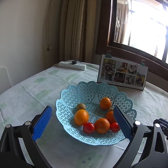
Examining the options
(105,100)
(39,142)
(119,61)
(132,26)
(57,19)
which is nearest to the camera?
(39,142)

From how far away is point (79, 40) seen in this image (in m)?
0.676

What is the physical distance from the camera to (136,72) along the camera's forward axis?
0.361 metres

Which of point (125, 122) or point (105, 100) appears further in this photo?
point (105, 100)

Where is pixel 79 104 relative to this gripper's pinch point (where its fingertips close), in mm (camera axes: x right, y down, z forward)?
(-10, 23, 95)

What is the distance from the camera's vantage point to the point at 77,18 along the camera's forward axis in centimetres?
56.4

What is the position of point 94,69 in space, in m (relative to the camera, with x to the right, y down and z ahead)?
(0.070, -0.103, 0.540)

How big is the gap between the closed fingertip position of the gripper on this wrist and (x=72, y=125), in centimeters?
7.7

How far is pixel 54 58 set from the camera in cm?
81.8

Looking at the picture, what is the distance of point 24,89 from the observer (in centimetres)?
27.8

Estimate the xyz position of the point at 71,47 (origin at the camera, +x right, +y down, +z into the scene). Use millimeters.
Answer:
(-134, -387, 762)

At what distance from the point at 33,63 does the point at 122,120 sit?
784 mm

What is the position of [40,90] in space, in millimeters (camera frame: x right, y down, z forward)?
(-178, 25, 291)

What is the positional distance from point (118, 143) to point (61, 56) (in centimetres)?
88.7

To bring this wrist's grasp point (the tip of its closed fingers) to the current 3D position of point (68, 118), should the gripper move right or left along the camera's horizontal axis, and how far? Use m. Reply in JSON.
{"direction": "left", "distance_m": 0.035}

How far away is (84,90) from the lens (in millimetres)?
274

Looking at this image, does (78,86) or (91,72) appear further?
(91,72)

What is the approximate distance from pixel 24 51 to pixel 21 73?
0.626 feet

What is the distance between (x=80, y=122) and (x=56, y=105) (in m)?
0.069

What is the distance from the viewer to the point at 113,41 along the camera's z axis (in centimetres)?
79.4

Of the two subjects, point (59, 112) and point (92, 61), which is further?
point (92, 61)

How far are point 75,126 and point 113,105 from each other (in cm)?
14.5

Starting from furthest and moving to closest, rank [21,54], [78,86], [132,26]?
[132,26] > [21,54] > [78,86]

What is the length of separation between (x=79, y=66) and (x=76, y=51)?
32.6cm

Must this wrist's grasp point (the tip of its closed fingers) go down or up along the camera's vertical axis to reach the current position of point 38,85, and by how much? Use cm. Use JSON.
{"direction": "up", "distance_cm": 2.8}

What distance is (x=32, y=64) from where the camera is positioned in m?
0.618

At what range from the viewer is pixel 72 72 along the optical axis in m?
0.455
